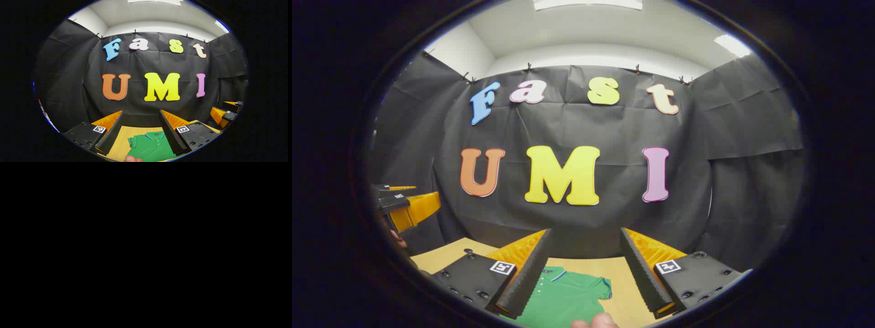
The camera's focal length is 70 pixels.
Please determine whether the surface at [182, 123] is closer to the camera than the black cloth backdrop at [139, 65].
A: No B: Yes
B

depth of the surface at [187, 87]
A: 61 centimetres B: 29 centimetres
A

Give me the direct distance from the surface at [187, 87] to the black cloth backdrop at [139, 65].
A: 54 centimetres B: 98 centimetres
A

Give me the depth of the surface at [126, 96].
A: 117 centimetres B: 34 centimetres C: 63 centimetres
C

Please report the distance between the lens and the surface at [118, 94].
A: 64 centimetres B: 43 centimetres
A

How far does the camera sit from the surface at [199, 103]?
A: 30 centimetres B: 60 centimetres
B

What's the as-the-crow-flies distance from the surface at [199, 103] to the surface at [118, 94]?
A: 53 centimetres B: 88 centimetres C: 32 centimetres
B

